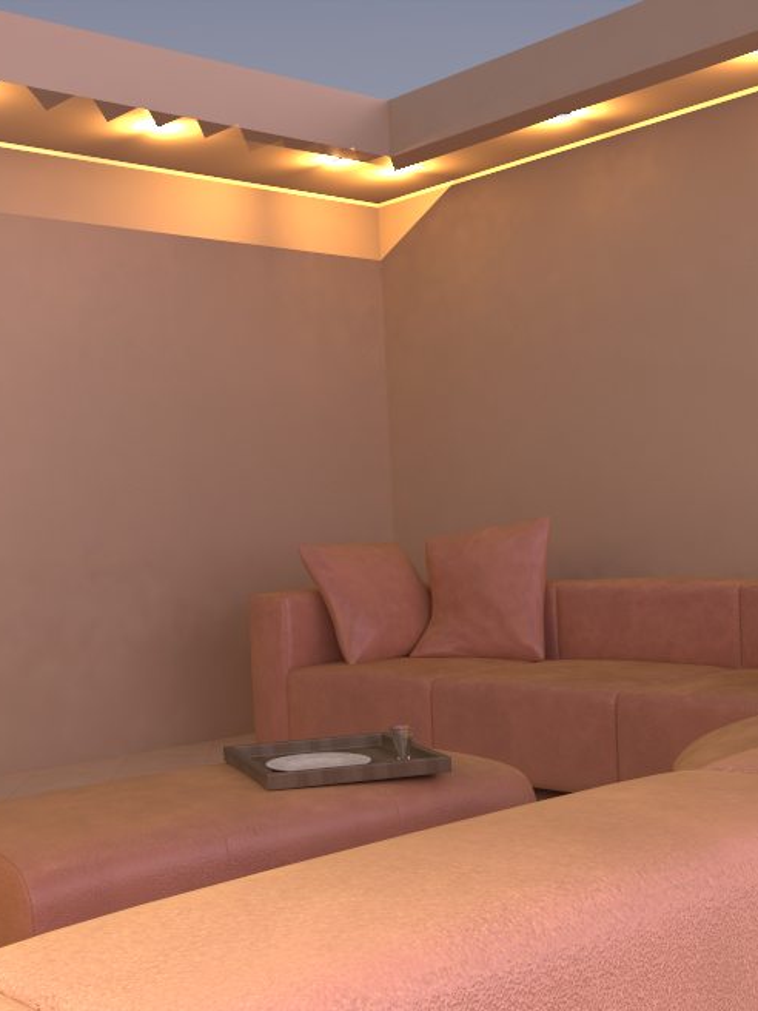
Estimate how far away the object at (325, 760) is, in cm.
311.0
